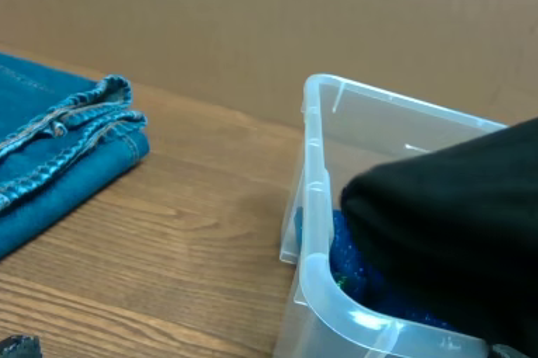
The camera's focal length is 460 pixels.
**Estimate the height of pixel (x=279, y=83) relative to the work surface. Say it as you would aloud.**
five centimetres

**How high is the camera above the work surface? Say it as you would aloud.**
twenty-four centimetres

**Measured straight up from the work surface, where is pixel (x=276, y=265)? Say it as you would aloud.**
zero centimetres

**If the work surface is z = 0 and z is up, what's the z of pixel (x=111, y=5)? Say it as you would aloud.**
nine centimetres

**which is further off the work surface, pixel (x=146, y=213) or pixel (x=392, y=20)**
pixel (x=392, y=20)

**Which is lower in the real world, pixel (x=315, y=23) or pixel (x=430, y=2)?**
pixel (x=315, y=23)

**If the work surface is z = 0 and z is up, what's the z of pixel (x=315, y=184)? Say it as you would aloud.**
thirteen centimetres

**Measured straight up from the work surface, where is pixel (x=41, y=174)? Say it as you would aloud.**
four centimetres

